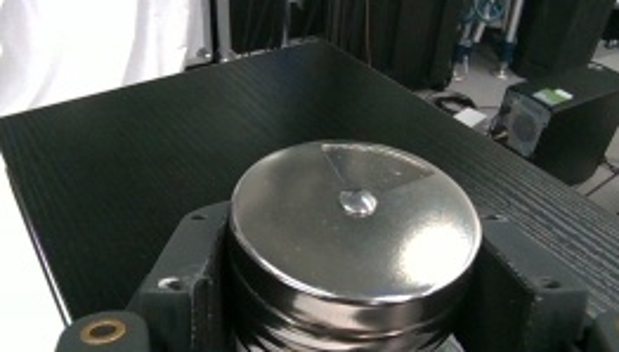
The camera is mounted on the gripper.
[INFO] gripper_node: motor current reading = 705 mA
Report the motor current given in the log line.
The motor current is 705 mA.

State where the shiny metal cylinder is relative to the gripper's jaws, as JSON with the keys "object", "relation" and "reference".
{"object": "shiny metal cylinder", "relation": "between", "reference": "gripper jaws"}

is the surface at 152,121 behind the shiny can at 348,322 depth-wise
yes

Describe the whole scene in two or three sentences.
A dark gripper has its jaws on either side of a round, silvery metal object, with a black wood-grain tabletop beyond. White fabric hangs at the left, and dark drapes are in the background. A black box-shaped device and some cables sit on the floor at the right.

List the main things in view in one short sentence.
There is a shiny metal cylinder, a dark gripper, a black tabletop, white fabric, a black box-shaped device and some cables.

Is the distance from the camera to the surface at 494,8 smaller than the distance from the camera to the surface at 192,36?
no

